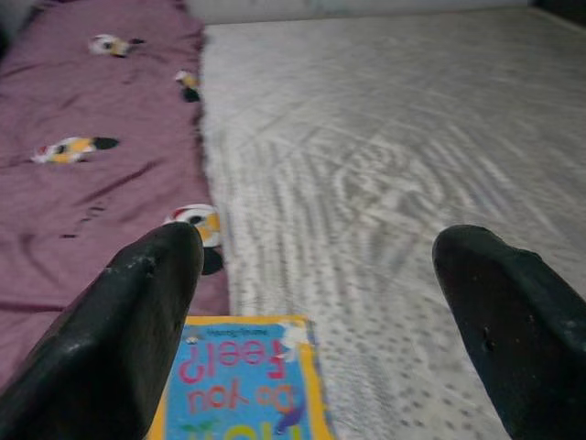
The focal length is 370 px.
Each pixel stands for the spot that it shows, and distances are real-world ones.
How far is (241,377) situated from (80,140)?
21.71 inches

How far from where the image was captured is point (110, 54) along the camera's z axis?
3.115 ft

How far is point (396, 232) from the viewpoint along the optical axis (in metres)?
0.544

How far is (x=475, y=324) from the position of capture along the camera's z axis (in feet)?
0.273

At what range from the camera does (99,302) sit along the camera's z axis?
0.204 feet

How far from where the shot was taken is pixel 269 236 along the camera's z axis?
53.8cm

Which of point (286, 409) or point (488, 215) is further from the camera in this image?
point (488, 215)

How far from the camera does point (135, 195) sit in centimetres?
56.4

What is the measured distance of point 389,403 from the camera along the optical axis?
37.2 centimetres

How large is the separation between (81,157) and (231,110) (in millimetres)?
313

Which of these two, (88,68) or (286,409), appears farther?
(88,68)

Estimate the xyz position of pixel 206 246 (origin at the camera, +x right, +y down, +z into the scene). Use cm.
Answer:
(-11.9, 3.4, 50.2)

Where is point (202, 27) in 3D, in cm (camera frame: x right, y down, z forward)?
(-27.1, -56.6, 108.6)

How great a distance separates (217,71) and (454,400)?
2.912 ft

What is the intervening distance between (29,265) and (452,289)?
52.5 centimetres

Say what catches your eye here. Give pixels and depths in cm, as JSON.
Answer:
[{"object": "blue-and-yellow picture book", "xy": [240, 378], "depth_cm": 36.8}]

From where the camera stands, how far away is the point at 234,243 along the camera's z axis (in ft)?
1.739

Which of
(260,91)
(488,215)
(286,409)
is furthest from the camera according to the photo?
(260,91)
